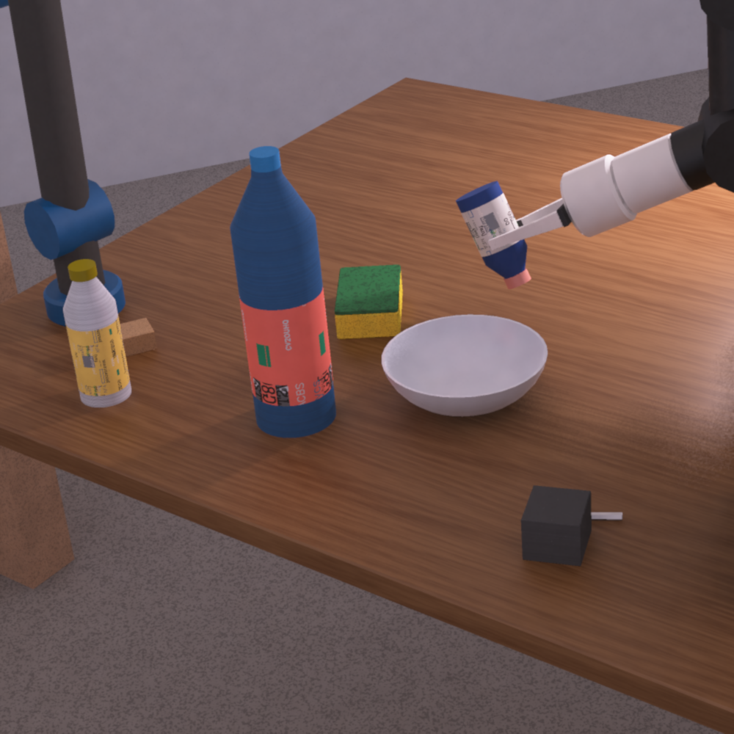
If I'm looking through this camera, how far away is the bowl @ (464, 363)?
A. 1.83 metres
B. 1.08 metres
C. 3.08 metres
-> A. 1.83 metres
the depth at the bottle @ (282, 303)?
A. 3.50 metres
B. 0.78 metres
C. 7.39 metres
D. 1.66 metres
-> D. 1.66 metres
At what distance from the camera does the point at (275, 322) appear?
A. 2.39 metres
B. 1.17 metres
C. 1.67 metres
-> C. 1.67 metres
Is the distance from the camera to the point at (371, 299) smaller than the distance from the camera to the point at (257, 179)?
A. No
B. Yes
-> A. No
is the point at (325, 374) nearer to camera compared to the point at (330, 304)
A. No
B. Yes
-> B. Yes
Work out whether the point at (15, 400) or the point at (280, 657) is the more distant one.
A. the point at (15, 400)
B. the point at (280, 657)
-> B. the point at (280, 657)
